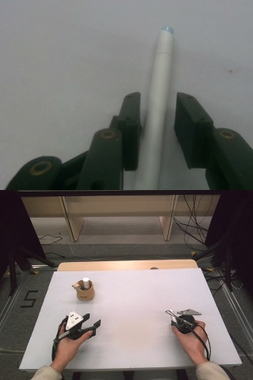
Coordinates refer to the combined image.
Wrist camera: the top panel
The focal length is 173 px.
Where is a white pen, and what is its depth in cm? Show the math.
Pixel: (161, 71)
Endpoints: (146, 107), (166, 110)
Apparent span = √((166 − 146)² + (110 − 107)²) = 20 px
True span ≈ 1.3 cm
Depth = focal length × true span / apparent span = 173 × 1.3 / 20 = 11.2 cm
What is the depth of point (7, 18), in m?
0.149
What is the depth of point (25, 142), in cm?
10.6
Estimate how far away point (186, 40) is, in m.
0.138
